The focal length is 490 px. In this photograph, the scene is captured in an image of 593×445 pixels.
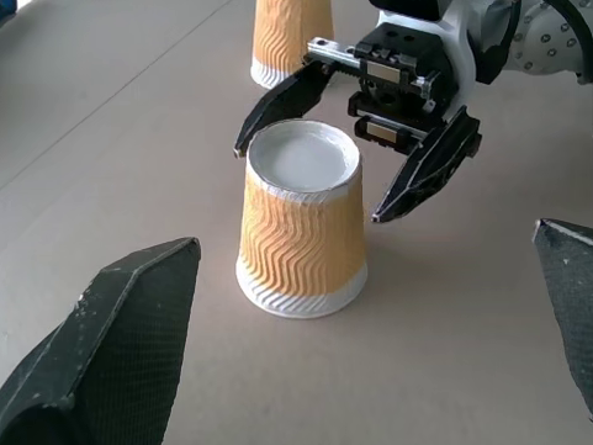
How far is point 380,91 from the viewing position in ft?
0.82

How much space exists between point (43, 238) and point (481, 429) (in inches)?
10.81

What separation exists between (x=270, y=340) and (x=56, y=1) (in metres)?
0.48

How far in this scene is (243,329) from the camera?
264 millimetres

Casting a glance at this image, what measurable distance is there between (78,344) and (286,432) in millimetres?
186

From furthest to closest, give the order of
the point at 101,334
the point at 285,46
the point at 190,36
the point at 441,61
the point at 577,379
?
the point at 190,36, the point at 285,46, the point at 441,61, the point at 577,379, the point at 101,334

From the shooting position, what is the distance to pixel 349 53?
24.7 cm

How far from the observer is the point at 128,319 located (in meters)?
0.07

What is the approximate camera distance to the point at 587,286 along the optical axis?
8.0 cm

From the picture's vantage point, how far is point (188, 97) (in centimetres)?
41.3

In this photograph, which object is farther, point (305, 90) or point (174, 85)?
point (174, 85)

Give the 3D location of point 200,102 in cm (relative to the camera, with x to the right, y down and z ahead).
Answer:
(-7.9, -10.0, 40.9)

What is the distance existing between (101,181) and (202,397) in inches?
7.01

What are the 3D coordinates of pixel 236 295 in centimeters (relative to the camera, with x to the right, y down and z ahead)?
(-3.4, 4.1, 27.9)

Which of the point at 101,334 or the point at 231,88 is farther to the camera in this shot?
the point at 231,88

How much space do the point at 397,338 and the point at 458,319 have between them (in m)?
0.04

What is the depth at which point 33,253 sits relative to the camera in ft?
0.99

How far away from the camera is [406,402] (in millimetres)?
236

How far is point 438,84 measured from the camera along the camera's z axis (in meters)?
0.23

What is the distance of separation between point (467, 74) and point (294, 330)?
162mm

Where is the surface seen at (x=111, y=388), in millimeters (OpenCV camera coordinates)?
(-24, 22, 65)

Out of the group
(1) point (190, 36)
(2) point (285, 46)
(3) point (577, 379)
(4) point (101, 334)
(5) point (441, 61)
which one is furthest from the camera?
(1) point (190, 36)

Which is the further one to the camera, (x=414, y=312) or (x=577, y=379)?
(x=414, y=312)
